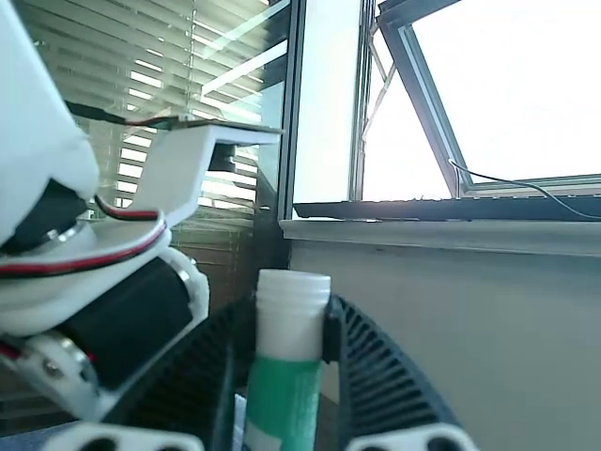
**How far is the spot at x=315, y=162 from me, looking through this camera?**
784 mm

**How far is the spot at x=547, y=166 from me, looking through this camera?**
867 mm

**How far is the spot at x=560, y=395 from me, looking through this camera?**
409 mm

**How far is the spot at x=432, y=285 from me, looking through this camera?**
528 mm

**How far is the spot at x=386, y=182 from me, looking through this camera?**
884 mm

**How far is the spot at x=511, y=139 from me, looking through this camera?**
893 mm

